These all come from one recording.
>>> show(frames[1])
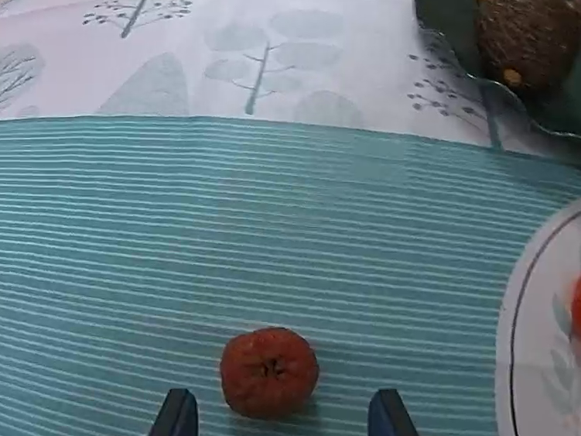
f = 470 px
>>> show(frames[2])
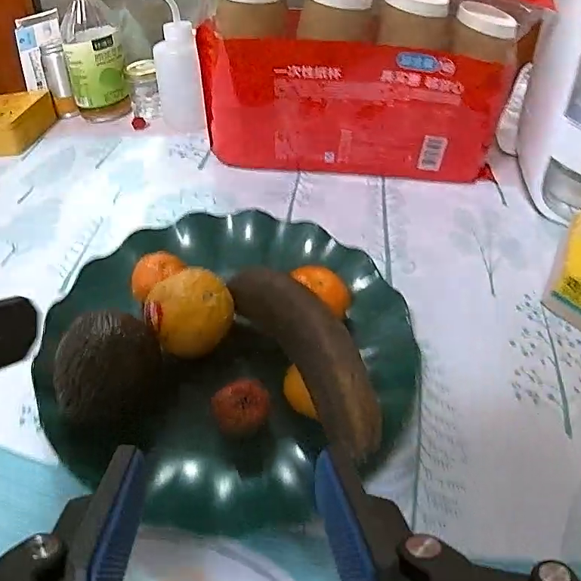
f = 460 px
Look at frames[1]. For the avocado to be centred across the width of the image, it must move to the left.
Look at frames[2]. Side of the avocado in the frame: left.
